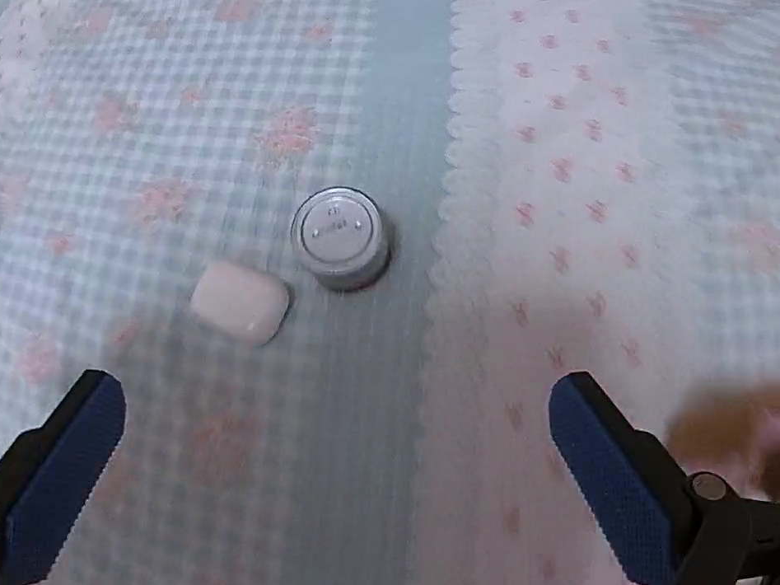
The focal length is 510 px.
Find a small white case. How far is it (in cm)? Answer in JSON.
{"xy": [240, 302], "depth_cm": 29.9}
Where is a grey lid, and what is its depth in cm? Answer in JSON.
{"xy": [340, 238], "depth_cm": 27.5}
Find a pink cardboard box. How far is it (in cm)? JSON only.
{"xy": [744, 412], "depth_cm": 20.7}
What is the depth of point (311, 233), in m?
0.279
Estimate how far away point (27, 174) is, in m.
0.392
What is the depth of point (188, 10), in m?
0.438
